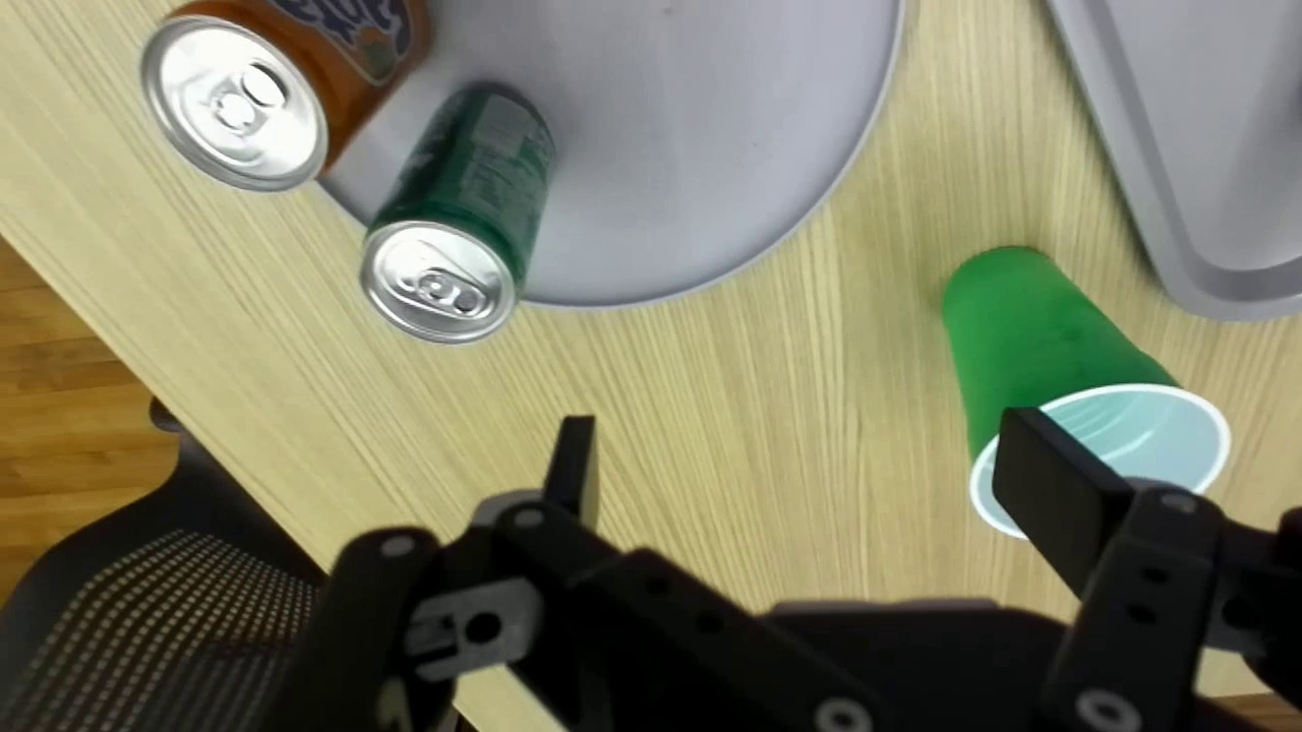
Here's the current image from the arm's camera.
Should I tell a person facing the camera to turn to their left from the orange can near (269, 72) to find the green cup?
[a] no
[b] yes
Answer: b
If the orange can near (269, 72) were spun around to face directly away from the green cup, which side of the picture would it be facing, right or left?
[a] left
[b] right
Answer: a
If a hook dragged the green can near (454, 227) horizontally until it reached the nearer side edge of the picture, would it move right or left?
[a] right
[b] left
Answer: b
